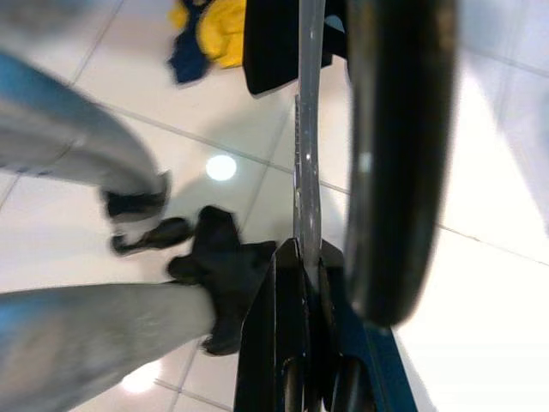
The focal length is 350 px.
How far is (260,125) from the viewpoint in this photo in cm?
87.5

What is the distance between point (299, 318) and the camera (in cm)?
7.1

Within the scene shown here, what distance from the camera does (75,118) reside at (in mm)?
326

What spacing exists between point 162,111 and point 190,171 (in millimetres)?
170

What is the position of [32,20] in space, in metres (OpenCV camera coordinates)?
(-0.619, -0.451, 0.893)

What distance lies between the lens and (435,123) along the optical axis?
6.3 cm

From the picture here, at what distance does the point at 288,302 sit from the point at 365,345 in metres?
0.019

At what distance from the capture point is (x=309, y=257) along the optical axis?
8.6cm

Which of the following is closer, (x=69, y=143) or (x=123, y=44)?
(x=69, y=143)

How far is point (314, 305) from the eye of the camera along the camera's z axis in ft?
0.249

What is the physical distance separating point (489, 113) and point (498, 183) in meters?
0.189

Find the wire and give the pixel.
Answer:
(306, 171)

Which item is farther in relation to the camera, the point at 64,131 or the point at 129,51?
the point at 129,51

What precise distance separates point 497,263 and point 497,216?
4.48 inches

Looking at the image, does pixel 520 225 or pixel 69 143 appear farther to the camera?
pixel 520 225

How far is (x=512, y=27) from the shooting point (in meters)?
0.976

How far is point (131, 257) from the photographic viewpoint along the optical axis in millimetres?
749

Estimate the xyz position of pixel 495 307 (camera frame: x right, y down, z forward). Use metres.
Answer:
(0.498, 0.249, 0.780)
